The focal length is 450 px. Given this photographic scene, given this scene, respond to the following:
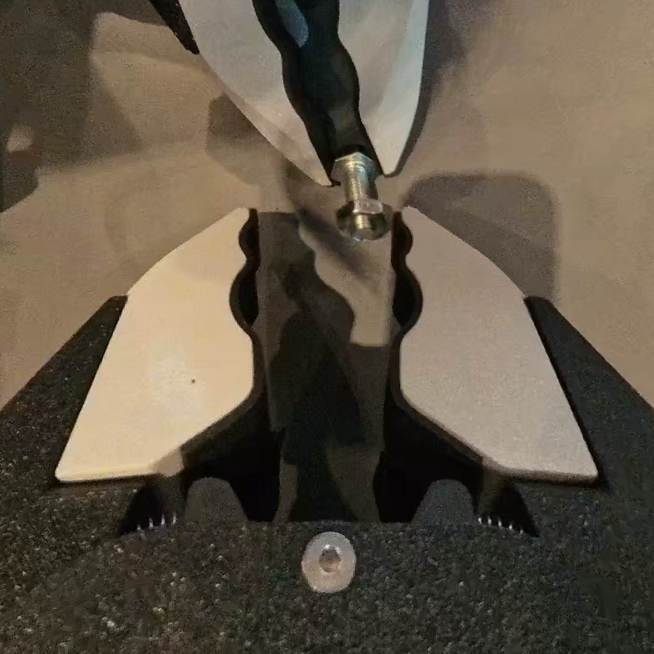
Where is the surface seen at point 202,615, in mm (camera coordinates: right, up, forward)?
(-12, -27, 50)

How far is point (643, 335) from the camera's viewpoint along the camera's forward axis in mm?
137

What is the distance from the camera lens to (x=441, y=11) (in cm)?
15.6

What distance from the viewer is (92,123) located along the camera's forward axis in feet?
0.548

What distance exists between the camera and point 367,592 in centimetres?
5.2

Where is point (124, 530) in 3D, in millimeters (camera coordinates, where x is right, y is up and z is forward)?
(-25, -24, 61)

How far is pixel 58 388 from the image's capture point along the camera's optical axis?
2.97 inches

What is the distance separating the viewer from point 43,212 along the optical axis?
165 mm

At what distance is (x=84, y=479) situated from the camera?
65 mm

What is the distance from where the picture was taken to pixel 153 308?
0.090 meters

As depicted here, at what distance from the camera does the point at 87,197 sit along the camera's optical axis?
0.536ft

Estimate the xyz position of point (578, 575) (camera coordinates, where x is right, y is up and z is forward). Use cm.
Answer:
(2.6, -2.5, 5.3)
